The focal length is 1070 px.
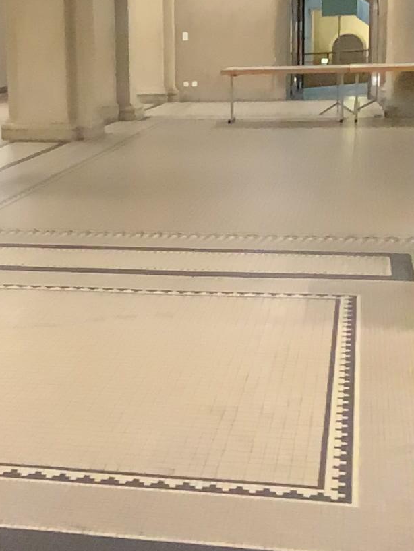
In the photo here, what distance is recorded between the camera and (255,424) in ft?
12.4

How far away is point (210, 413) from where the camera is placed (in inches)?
152

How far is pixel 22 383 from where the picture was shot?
4.17 m

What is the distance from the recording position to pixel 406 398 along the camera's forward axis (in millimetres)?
4026

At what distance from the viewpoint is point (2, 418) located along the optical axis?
3.80 metres
